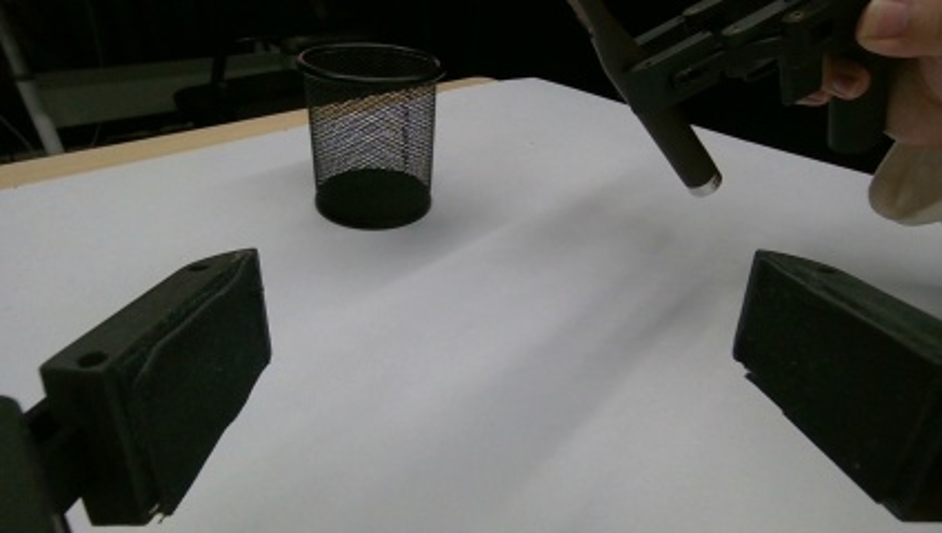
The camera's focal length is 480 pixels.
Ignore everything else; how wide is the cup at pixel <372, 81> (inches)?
3.0 in
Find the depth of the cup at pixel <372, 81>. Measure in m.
0.265 m
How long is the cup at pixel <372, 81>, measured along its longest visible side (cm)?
12.7 cm
